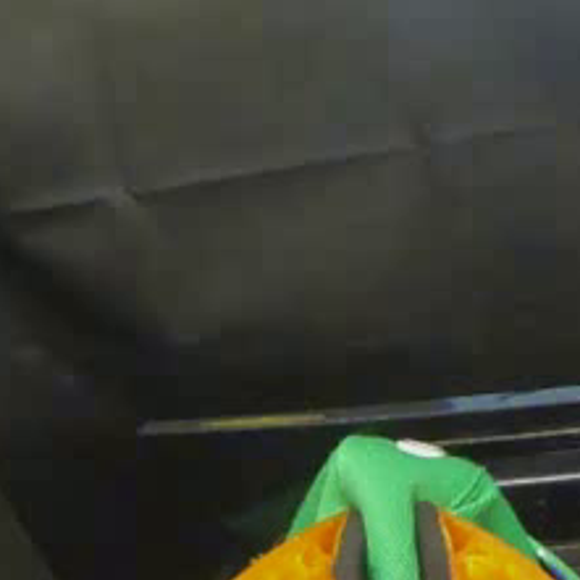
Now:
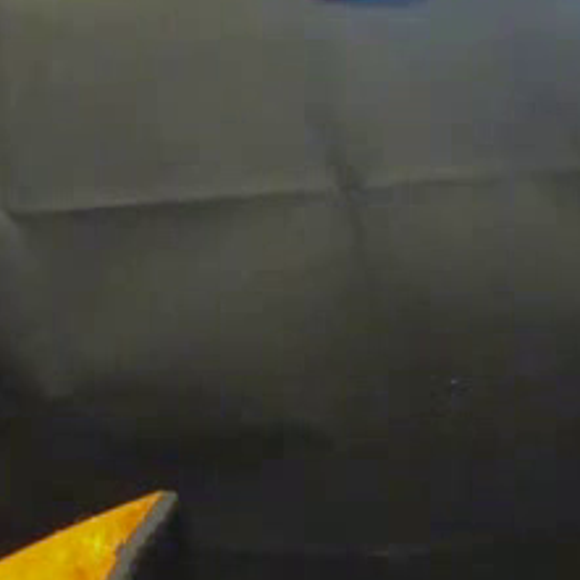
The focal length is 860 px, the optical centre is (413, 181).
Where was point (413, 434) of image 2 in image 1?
[496, 345]
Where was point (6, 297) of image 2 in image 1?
[138, 263]
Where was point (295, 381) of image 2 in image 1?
[395, 309]
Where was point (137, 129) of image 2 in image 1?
[239, 111]
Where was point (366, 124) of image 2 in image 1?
[435, 91]
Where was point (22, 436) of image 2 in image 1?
[157, 385]
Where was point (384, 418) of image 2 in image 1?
[471, 333]
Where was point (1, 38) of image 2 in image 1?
[104, 42]
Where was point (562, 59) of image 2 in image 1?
out of view
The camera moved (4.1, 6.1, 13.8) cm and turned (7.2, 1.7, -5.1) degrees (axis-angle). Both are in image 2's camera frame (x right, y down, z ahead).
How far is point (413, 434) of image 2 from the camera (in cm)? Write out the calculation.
In image 1: (496, 345)
Lens distortion: too large to triangulate
Depth ~ 75.6 cm
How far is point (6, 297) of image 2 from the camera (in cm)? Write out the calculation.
In image 1: (138, 263)
Lens distortion: too large to triangulate
Depth ~ 72.9 cm
